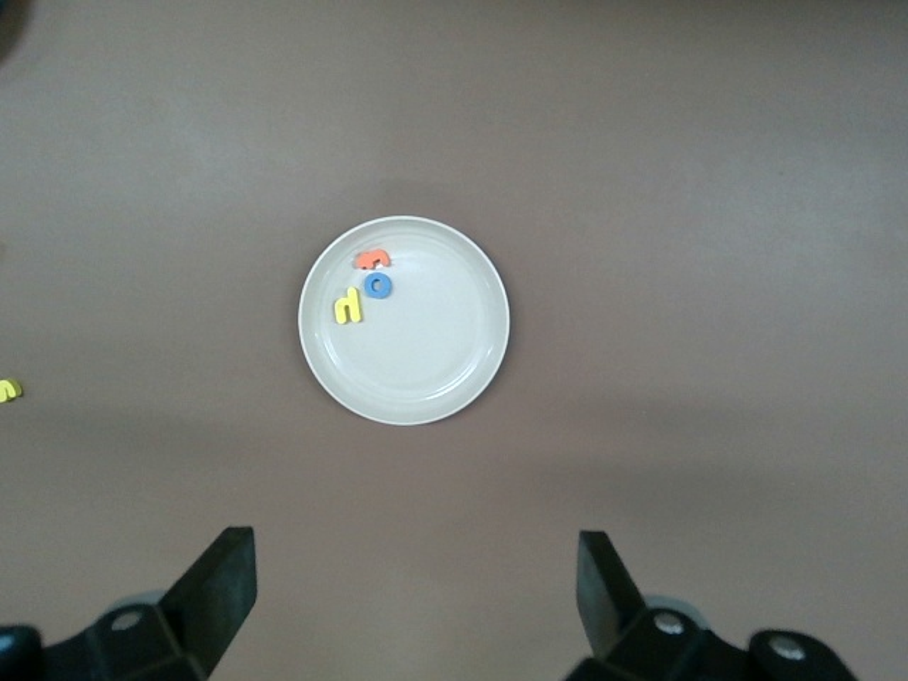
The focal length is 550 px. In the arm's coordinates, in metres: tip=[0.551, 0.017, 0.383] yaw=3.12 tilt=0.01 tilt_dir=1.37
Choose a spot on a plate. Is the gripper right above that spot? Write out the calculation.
Plate: pixel (420, 353)
Spot straight below the gripper: (443, 354)
Error right in the image ≈ -0.023 m
Error up in the image ≈ 0.002 m
Image right, in the arm's axes = (cos(yaw), sin(yaw)) = (cos(3.12), sin(3.12)) = (-1.000, 0.022)
Image up, in the arm's axes = (-sin(yaw), cos(yaw)) = (-0.022, -1.000)
Move = error right × image right + error up × image up = -0.023 × (-1.000, 0.022) + 0.002 × (-0.022, -1.000) = (0.023, -0.003) m
Target = tip + move = (0.551, 0.017) + (0.023, -0.003) = (0.574, 0.014) m
Length of the move = √(0.023² + (-0.003)²) = 0.023 m
Lined up (within 0.02 m)? 0.023 ≥ 0.02, so no
